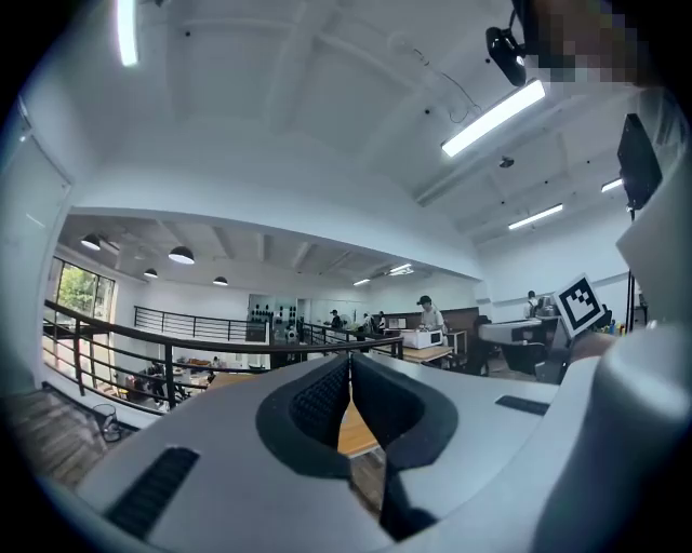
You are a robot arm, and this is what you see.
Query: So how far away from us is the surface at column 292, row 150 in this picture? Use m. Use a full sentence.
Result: From the viewpoint of this photo, the surface at column 292, row 150 is 1.851 m away.
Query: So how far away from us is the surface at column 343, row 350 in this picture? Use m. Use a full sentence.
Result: From the viewpoint of this photo, the surface at column 343, row 350 is 1.674 m away.
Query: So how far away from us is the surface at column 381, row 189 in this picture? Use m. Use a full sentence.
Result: From the viewpoint of this photo, the surface at column 381, row 189 is 2.475 m away.
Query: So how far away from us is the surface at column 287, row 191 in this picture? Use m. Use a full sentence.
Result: From the viewpoint of this photo, the surface at column 287, row 191 is 1.690 m away.
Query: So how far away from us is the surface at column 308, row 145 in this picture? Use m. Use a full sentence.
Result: From the viewpoint of this photo, the surface at column 308, row 145 is 1.995 m away.
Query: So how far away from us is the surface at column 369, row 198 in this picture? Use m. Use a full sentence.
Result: From the viewpoint of this photo, the surface at column 369, row 198 is 2.282 m away.
